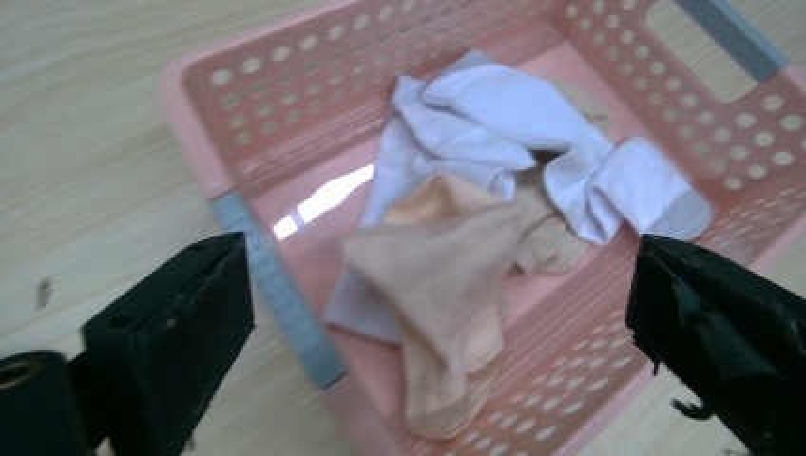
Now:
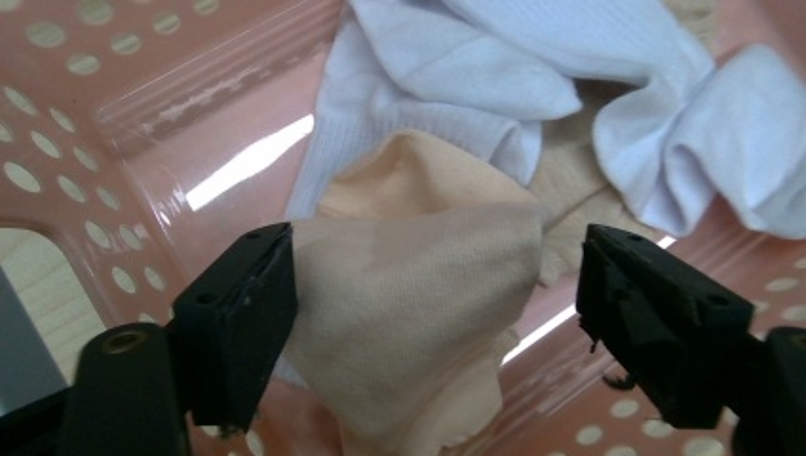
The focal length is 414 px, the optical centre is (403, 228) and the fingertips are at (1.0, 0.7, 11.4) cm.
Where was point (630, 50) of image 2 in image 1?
[560, 134]
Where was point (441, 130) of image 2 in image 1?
[458, 175]
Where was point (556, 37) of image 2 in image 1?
[518, 127]
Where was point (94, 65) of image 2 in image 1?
[248, 139]
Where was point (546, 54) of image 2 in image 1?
[513, 136]
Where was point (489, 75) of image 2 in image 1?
[483, 146]
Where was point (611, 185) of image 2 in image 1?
[558, 210]
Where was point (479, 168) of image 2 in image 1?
[483, 192]
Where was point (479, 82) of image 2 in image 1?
[478, 150]
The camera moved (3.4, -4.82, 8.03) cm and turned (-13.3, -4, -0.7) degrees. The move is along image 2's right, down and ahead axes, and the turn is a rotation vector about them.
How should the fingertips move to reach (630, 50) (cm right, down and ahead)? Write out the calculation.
Same point in image 1: (560, 134)
Lens distortion: small, but there's too little parallax to triangulate reliably
Depth ≈ 15.1 cm
Right of the camera ≈ 8.4 cm
Down from the camera ≈ -6.6 cm
From the fingertips = (right, down, depth) - fingertips = (8.4, -6.6, 15.1) - (1.0, 0.7, 11.4) = (7.4, -7.3, 3.7) cm
Would the fingertips close on that exact spot? no
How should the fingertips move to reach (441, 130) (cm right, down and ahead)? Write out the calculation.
Same point in image 1: (458, 175)
Lens distortion: small
Corrected for the turn = (458, 175) rotated by (13.3, 4, 0.7) degrees = (493, 72)
Shift in y = 72 - 130 = -58 px
Pixels from centre = 72 - 228 = -156 px
Depth = (focal length × move down - pixels from centre × move ahead) / shift = (414 × (-4.82) - (-156) × 8.03) / (-58) = (-1995.48 - (-1252.68)) / (-58) = -742.8 / (-58) = 12.8 cm
Right of the camera = (x - centre x) × depth / focal length = (441 - 403) × 12.8 / 414 = 1.2 cm
Down from the camera = (y - centre y) × depth / focal length = (130 - 228) × 12.8 / 414 = -3.0 cm
From the fingertips = (right, down, depth) - fingertips = (1.2, -3.0, 12.8) - (1.0, 0.7, 11.4) = (0.2, -3.7, 1.4) cm
Would the fingertips close on that exact spot? no
